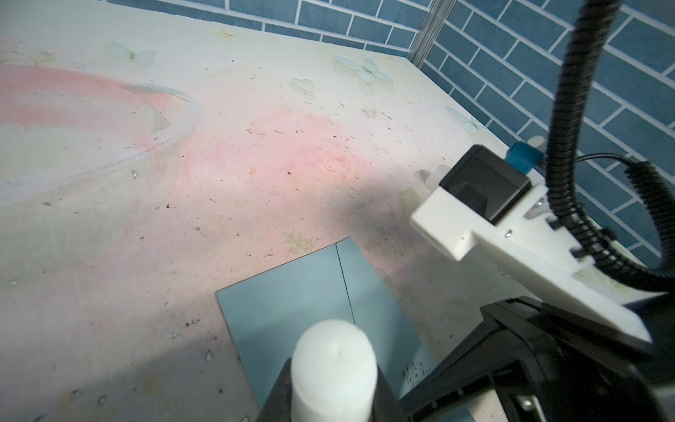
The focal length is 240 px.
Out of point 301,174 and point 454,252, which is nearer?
point 454,252

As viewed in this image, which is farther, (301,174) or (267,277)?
(301,174)

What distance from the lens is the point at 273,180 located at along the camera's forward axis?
0.216 meters

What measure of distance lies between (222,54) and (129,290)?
0.308 metres

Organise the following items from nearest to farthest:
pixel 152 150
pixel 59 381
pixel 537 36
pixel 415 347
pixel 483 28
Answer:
pixel 59 381
pixel 415 347
pixel 152 150
pixel 537 36
pixel 483 28

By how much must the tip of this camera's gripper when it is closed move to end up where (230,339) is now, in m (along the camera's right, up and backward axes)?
(-0.055, -0.007, -0.041)

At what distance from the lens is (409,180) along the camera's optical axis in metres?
0.289

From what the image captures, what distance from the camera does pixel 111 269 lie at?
0.136 metres

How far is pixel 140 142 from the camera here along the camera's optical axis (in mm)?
192

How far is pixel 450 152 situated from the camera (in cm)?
37.6

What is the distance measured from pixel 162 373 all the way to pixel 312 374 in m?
0.098

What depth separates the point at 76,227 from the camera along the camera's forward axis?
0.142 m

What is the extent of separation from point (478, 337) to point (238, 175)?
20.3cm

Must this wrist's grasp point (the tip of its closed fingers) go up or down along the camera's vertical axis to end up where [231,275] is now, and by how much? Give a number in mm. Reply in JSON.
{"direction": "up", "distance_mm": 23}

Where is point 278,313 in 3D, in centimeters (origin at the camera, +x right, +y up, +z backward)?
(-3.2, -4.9, -15.1)

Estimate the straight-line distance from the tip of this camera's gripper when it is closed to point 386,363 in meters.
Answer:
0.078

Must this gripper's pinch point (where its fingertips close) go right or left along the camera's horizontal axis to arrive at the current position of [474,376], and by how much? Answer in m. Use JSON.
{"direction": "right", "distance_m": 0.066}

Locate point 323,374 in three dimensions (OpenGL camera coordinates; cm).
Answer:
(-0.1, -3.8, -6.7)

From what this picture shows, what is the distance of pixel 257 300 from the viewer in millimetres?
152

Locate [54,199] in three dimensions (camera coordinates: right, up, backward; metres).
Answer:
(-0.171, 0.019, -0.147)

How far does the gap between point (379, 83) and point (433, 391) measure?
1.533ft

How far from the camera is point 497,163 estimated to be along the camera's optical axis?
0.363 ft

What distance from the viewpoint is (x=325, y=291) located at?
0.558ft

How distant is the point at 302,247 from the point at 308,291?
0.034 meters

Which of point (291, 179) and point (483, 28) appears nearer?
point (291, 179)

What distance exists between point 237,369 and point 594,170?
25.60 inches

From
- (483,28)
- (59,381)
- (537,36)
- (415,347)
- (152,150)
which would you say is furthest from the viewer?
(483,28)
